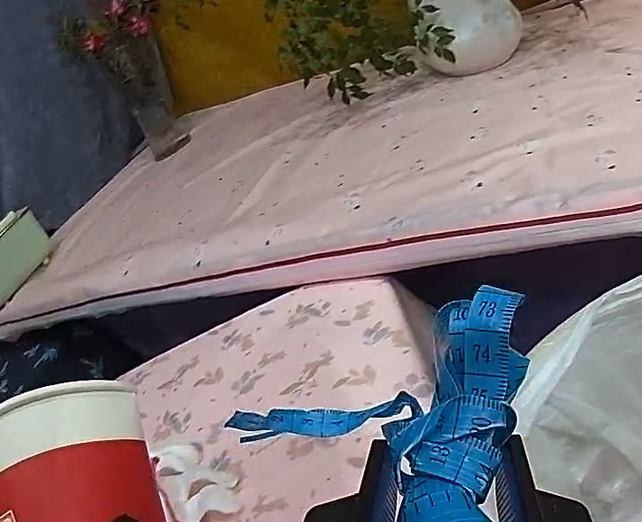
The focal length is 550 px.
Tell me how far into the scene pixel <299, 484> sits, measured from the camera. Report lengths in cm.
35.6 cm
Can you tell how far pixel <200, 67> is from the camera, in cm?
128.6 cm
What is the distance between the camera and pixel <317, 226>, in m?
0.551 m
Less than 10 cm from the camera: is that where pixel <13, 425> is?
No
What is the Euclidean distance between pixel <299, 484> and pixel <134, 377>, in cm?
29.7 cm
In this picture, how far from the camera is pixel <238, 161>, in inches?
35.6 in
